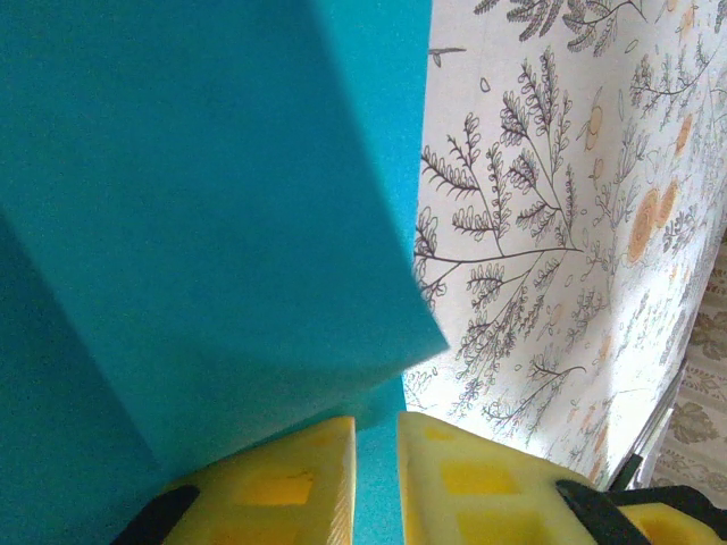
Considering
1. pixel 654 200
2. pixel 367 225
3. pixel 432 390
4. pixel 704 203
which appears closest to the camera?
pixel 367 225

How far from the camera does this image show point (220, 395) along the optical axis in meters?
0.068

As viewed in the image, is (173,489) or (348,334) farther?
(348,334)

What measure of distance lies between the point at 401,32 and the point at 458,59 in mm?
18

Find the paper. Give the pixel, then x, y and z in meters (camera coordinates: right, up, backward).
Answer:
(205, 204), at (-0.021, 0.009, -0.058)

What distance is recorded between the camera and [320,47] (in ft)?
0.208

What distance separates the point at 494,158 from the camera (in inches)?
4.16

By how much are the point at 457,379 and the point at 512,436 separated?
0.067 metres

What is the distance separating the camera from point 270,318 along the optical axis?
0.232ft

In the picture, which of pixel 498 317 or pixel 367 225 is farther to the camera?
pixel 498 317

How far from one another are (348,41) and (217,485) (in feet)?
0.225

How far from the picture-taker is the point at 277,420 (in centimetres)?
7.8

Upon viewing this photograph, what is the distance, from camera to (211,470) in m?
0.068

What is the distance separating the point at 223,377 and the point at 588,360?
0.207 m

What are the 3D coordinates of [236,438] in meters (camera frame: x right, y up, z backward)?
(-0.022, -0.027, -0.073)

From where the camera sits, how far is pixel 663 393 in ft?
1.680

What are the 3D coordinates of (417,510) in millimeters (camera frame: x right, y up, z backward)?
(7, -33, -60)

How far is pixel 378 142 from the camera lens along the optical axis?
77 mm
